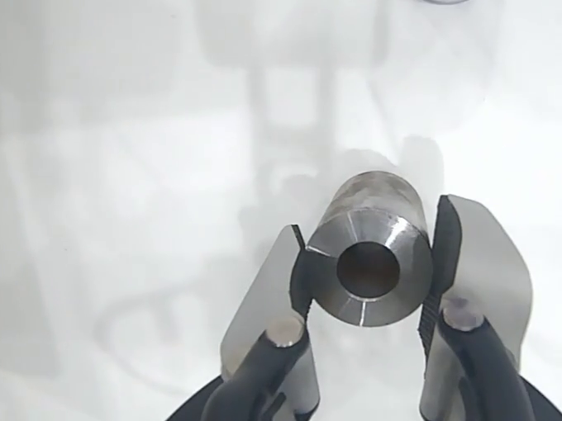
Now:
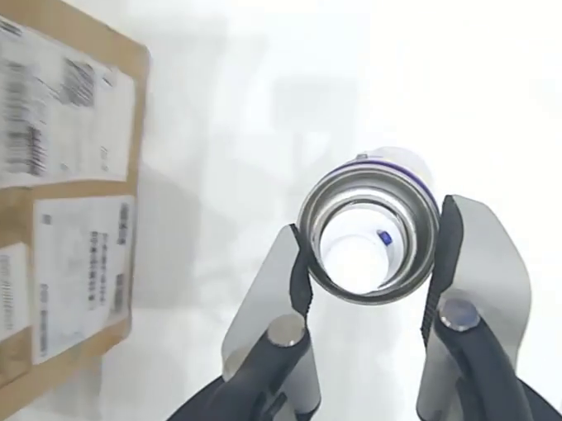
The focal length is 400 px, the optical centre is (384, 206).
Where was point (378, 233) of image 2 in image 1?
moved
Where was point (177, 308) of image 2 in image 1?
out of view
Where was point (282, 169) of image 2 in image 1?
out of view
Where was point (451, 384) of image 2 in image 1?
on the gripper
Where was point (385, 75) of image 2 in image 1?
out of view
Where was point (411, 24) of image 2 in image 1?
out of view
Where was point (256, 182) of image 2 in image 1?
out of view
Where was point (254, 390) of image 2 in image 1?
on the gripper
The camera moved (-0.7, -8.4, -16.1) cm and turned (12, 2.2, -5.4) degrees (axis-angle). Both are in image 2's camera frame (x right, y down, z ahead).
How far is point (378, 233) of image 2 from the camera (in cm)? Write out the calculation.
Match in image 1: it moved, so can't triangulate
Depth by eye: about 10.6 cm
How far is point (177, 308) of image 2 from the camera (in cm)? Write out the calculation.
Match in image 1: out of view, so can't triangulate
Depth by eye: about 31.7 cm
